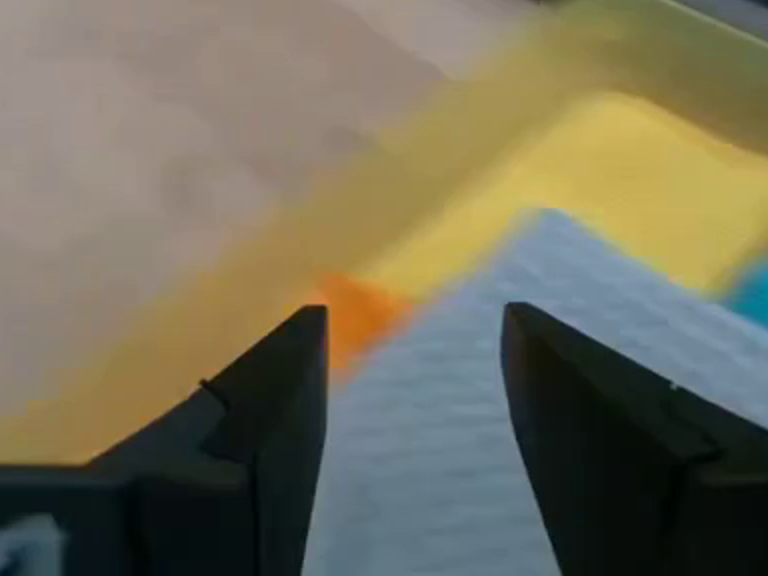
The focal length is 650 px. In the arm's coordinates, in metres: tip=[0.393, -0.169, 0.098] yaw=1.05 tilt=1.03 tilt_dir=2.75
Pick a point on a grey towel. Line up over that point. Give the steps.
Grey towel: pixel (459, 407)
Going straight down, the gripper lands at: (437, 411)
Offset right in the image ≈ 0.004 m
Offset up in the image ≈ 0.001 m
Image right, in the arm's axes = (cos(yaw), sin(yaw)) = (cos(1.05), sin(1.05)) = (0.498, 0.867)
Image up, in the arm's axes = (-sin(yaw), cos(yaw)) = (-0.867, 0.498)
Move = offset right · image right + offset up · image up = 0.004 · (0.498, 0.867) + 0.001 · (-0.867, 0.498) = (0.001, 0.004) m
Target = tip + move = (0.393, -0.169) + (0.001, 0.004) = (0.394, -0.165) m
Distance to move = √(0.001² + 0.004²) = 0.004 m
Already lined up (within 0.02 m)? 0.004 < 0.02, so yes
